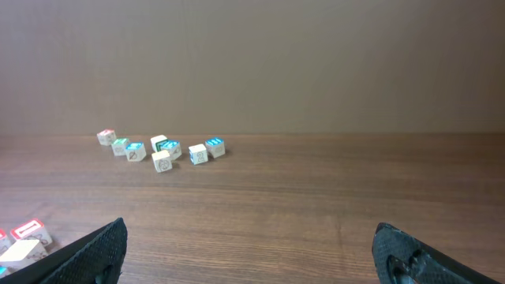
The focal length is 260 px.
Relative to the end effector, the baseball block at [32, 231] falls on the left.
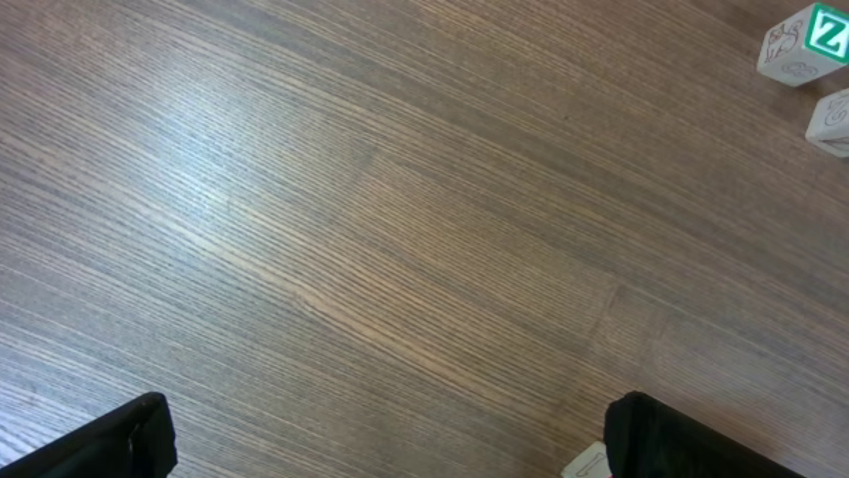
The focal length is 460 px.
Relative to the end effector, the cube at [822, 129] falls on the right.
